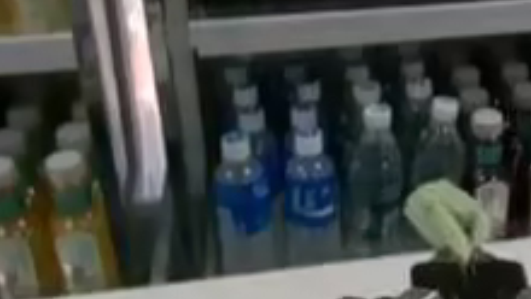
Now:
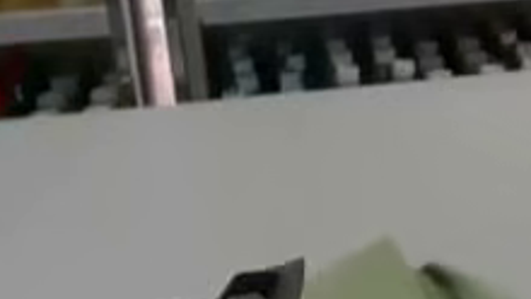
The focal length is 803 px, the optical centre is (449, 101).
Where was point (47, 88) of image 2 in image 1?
[1, 124]
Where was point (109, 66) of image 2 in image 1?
[80, 94]
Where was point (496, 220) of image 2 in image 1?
out of view
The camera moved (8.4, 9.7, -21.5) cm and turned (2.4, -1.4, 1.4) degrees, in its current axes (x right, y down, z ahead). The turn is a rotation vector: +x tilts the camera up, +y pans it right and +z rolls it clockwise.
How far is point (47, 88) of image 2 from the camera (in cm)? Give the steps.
In image 1: (1, 124)
Lens distortion: small
With the camera's turn undone = (1, 124) rotated by (-2.4, 1.4, -1.4) degrees = (26, 168)
Disparity in y = 168 - 88 = 80 px
Pixels from centre = 168 - 101 = 67 px
Depth = (focal length · move down - pixels from centre · move ahead) / disparity = (803 · 9.7 - 67 · (-21.5)) / 80 = (7789.1 - (-1440.5)) / 80 = 9229.6 / 80 = 115.4 cm
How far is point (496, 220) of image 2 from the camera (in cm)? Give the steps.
In image 1: out of view, so can't triangulate
Depth ≈ 43.0 cm
